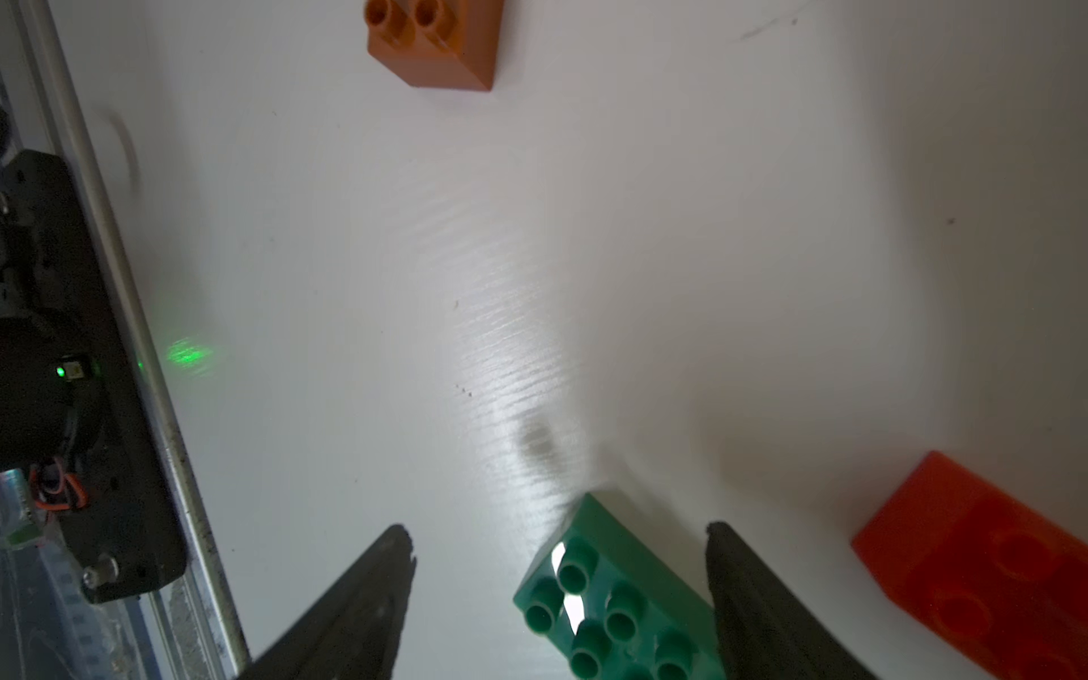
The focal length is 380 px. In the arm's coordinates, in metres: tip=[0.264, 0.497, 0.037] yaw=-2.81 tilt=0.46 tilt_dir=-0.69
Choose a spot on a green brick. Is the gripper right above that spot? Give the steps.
Green brick: at (613, 593)
Where the gripper would land: (563, 524)
Offset right in the picture ≈ 0.014 m
Offset up in the picture ≈ -0.013 m
Picture right, in the arm's axes = (cos(yaw), sin(yaw)) = (cos(-2.81), sin(-2.81)) = (-0.946, -0.326)
Picture up, in the arm's axes = (-sin(yaw), cos(yaw)) = (0.326, -0.946)
Move = offset right × picture right + offset up × picture up = 0.014 × (-0.946, -0.326) + (-0.013) × (0.326, -0.946) = (-0.017, 0.008) m
Goal = tip + move = (0.264, 0.497) + (-0.017, 0.008) = (0.247, 0.505) m
Length of the move = √((-0.017)² + 0.008²) = 0.019 m
Lined up (within 0.02 m)? 0.019 < 0.02, so yes
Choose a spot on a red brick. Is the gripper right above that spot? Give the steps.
Red brick: at (970, 559)
Where the gripper would land: (563, 524)
Offset right in the picture ≈ 0.088 m
Offset up in the picture ≈ 0.009 m (measured in the arm's xy plane; from this camera angle, the point appears below the landing spot)
Picture right, in the arm's axes = (cos(yaw), sin(yaw)) = (cos(-2.81), sin(-2.81)) = (-0.946, -0.326)
Picture up, in the arm's axes = (-sin(yaw), cos(yaw)) = (0.326, -0.946)
Move = offset right × picture right + offset up × picture up = 0.088 × (-0.946, -0.326) + 0.009 × (0.326, -0.946) = (-0.080, -0.037) m
Goal = tip + move = (0.264, 0.497) + (-0.080, -0.037) = (0.184, 0.460) m
Length of the move = √((-0.080)² + (-0.037)²) = 0.088 m
Lined up (within 0.02 m)? 0.088 ≥ 0.02, so no
